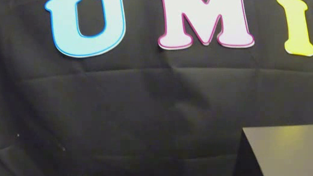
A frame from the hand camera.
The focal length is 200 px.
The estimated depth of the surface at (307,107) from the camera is 26.9 inches.
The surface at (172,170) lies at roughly 30.6 inches from the camera.
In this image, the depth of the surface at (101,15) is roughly 25.9 inches.
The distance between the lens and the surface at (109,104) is 28.5 inches.
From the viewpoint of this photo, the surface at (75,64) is 27.4 inches away.
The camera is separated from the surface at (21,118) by 29.2 inches.
